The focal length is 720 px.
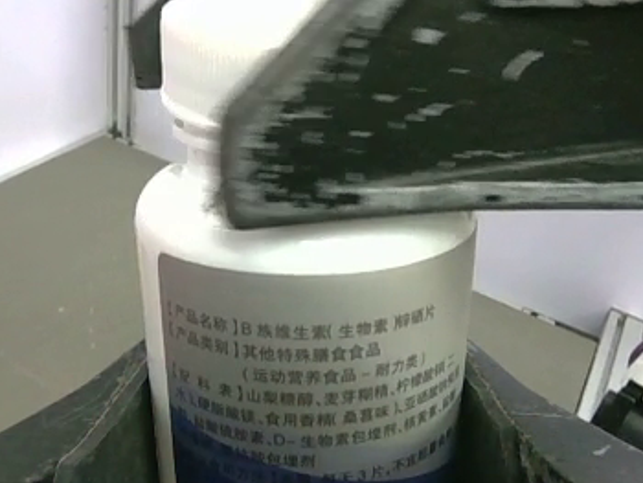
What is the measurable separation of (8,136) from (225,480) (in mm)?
911

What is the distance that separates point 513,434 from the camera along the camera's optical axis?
3.66 inches

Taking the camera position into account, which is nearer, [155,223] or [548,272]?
[155,223]

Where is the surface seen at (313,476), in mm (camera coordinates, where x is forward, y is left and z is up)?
(95, 1, -31)

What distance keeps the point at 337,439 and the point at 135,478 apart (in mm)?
32

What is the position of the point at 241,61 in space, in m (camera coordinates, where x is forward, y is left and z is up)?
(0.081, 0.009, 0.020)

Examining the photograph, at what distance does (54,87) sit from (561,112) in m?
0.96

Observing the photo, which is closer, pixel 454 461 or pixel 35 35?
pixel 454 461

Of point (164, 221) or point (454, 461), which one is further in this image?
point (454, 461)

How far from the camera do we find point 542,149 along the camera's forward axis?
0.280 feet

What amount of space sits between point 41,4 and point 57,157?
0.20 meters

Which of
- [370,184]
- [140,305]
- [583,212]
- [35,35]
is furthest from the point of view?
[35,35]

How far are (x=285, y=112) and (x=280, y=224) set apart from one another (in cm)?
1.3

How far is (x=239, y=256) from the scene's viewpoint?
0.282ft

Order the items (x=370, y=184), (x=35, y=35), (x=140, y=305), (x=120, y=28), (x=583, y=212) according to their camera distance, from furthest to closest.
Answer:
1. (x=120, y=28)
2. (x=35, y=35)
3. (x=583, y=212)
4. (x=140, y=305)
5. (x=370, y=184)

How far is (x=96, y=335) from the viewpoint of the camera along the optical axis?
26.79 inches

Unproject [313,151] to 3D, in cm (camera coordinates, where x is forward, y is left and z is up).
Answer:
(7.7, 0.1, 1.0)

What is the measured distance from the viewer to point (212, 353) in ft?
0.30

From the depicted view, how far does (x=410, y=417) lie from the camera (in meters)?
0.10

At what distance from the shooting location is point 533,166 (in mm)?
85

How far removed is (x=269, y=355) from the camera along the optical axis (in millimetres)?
89

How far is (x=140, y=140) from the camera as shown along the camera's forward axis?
107.5 cm
